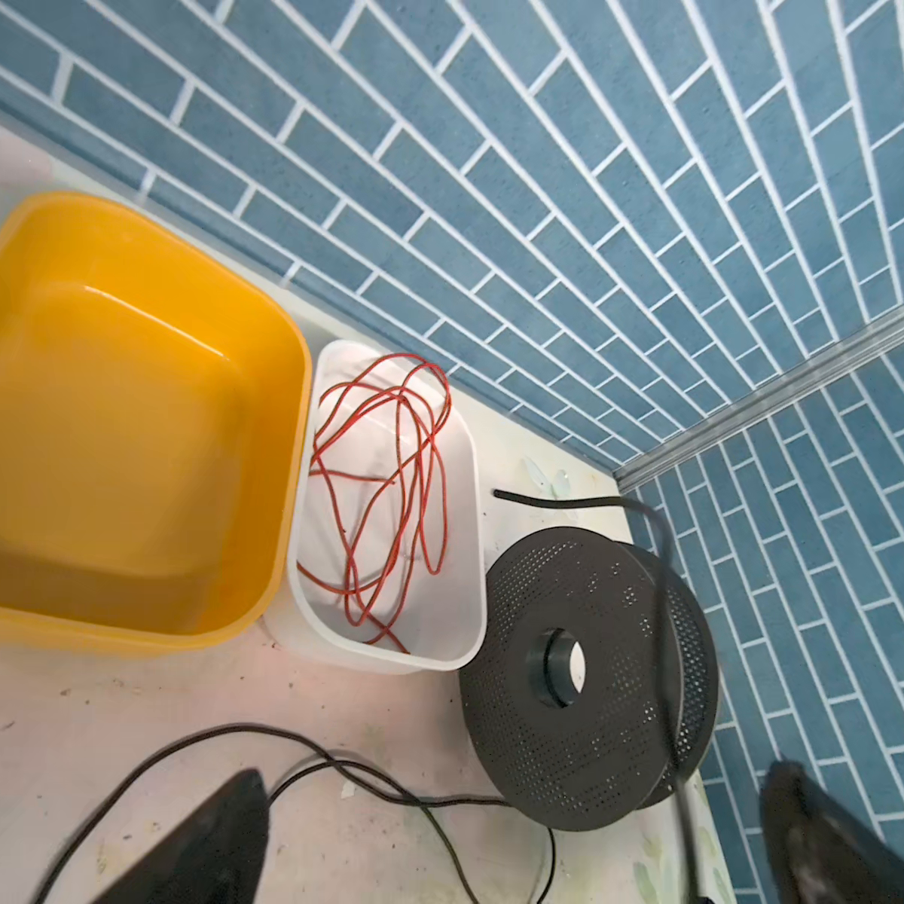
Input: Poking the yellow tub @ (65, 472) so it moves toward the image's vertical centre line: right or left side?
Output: left
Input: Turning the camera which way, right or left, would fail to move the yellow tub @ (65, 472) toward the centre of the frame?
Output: right
